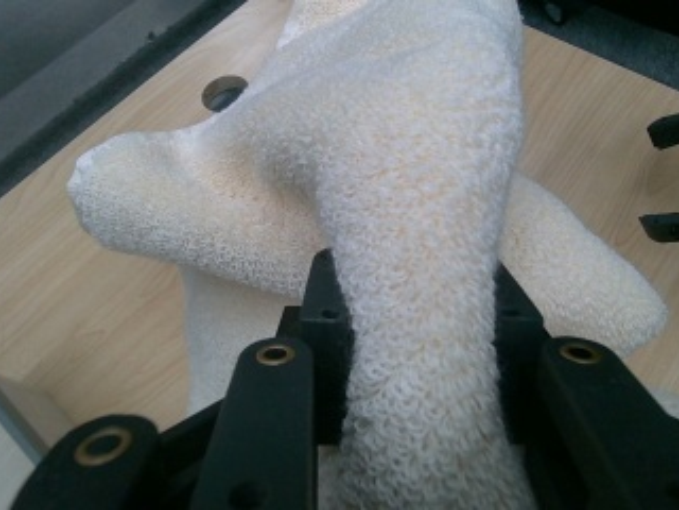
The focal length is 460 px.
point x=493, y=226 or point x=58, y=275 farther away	Point x=58, y=275.
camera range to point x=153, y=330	0.365 meters.
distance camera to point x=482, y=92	0.096 meters.
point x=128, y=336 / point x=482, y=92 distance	0.346 meters.
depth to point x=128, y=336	0.365 meters.
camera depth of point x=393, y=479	0.072 meters.
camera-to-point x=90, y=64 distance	1.399 meters.
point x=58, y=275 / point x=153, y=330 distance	0.106 meters.
